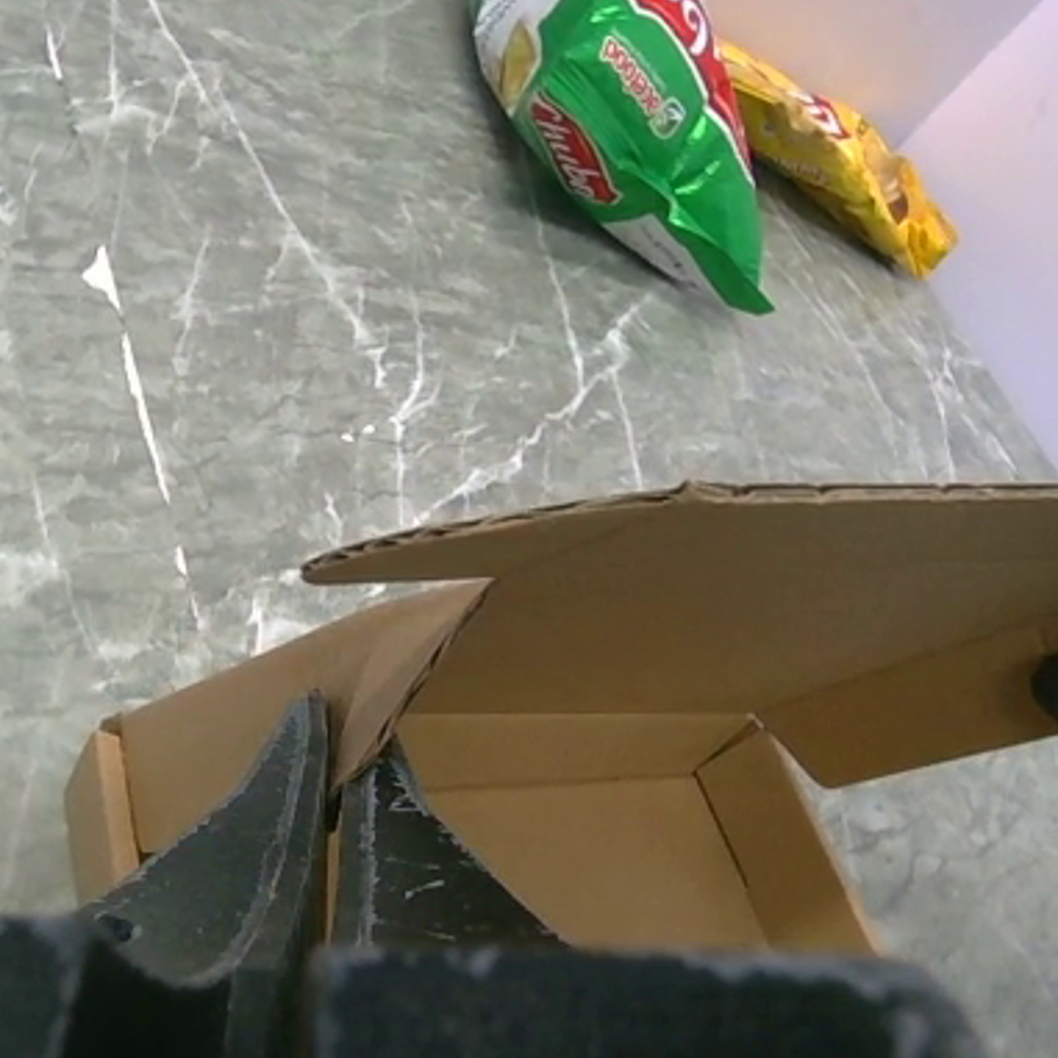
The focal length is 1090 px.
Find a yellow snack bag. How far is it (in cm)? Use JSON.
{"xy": [806, 137], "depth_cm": 62.7}
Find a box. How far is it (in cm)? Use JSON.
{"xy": [603, 684], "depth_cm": 25.5}
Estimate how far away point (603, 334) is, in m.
0.47
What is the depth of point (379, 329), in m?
0.39
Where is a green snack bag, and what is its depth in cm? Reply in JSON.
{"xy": [598, 40], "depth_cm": 41.0}
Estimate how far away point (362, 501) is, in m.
0.34
